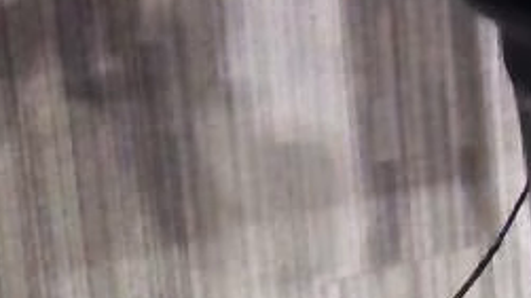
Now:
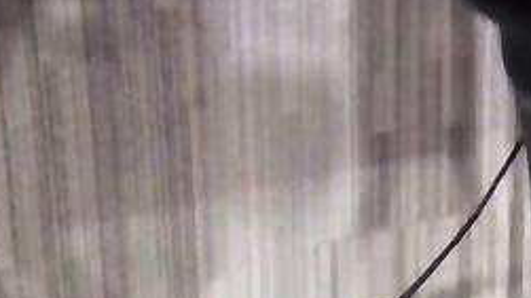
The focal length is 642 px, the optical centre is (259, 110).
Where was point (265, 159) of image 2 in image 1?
[262, 194]
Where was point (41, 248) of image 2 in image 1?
[27, 297]
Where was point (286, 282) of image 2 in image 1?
out of view
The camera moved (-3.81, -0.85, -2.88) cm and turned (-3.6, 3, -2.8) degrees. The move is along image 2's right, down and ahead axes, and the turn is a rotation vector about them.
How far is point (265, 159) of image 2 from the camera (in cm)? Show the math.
Match in image 1: (262, 194)
Lens distortion: small
Without the rotation = (262, 194) rotated by (3.6, -3, 2.8) degrees = (225, 153)
Parallax in x = 225 − 265 = -40 px
Pixels from centre = 225 − 259 = -34 px
Depth = (focal length × move right − pixels from centre × move ahead) ÷ parallax = (642 × (-3.81) − (-34) × (-2.88)) ÷ (-40) = (-2446.02 − 97.92) ÷ (-40) = -2543.94 ÷ (-40) = 63.6 cm
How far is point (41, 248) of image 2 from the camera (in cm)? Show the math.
Match in image 1: (27, 297)
Lens distortion: small
Without the rotation = (27, 297) rotated by (3.6, -3, 2.8) degrees = (-16, 245)
Parallax in x = -16 − 41 = -57 px
Pixels from centre = -16 − 259 = -275 px
Depth = (focal length × move right − pixels from centre × move ahead) ÷ parallax = (642 × (-3.81) − (-275) × (-2.88)) ÷ (-57) = (-2446.02 − 792) ÷ (-57) = -3238.02 ÷ (-57) = 56.8 cm
